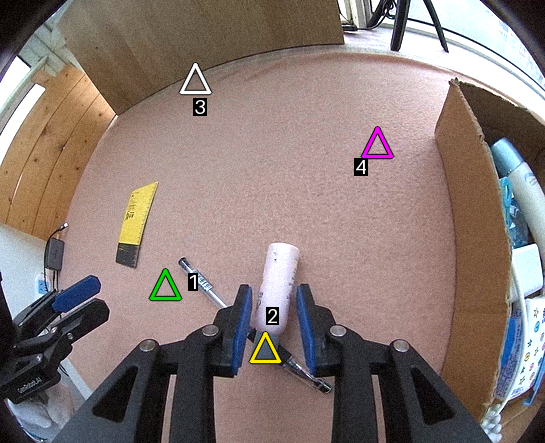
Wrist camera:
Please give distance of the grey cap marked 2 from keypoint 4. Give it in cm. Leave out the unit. 17.2
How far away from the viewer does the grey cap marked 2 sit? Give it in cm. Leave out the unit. 10.9
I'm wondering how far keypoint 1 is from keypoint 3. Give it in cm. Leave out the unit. 34.9
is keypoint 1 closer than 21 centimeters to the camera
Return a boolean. true
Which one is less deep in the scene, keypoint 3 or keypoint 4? keypoint 4
